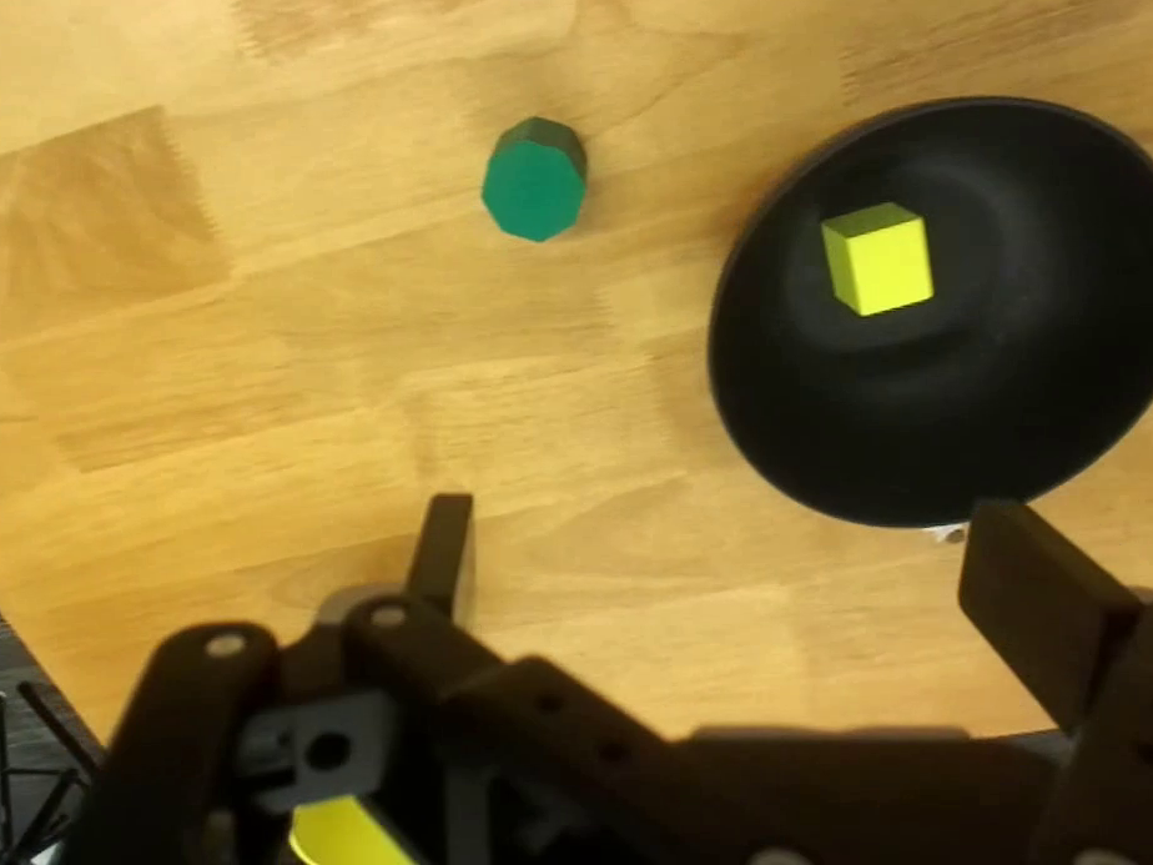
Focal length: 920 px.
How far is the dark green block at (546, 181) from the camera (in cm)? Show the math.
Physical size ≈ 3.9 cm
Edge pixels: (485, 166), (586, 191)
Size in pixels = √((586 − 485)² + (191 − 166)²) = 104 px
Distance from the camera = focal length × physical size / size in pixels = 920 × 3.9 / 104 = 34.5 cm
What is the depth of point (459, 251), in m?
0.404
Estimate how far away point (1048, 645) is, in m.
0.135
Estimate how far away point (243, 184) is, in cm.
39.5
